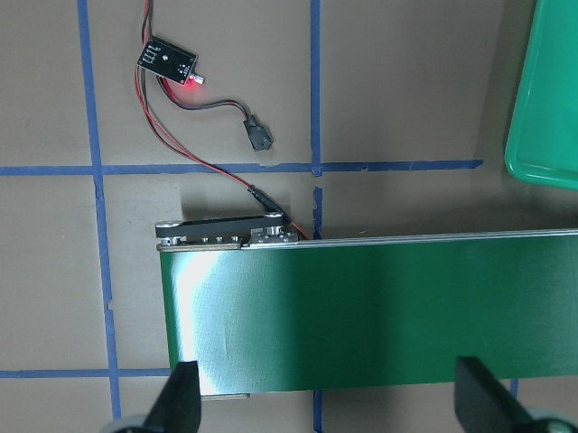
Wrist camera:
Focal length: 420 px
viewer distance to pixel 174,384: 12.7 cm
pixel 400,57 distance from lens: 44.4 cm
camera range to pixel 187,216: 46.7 cm
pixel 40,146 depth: 45.1 cm
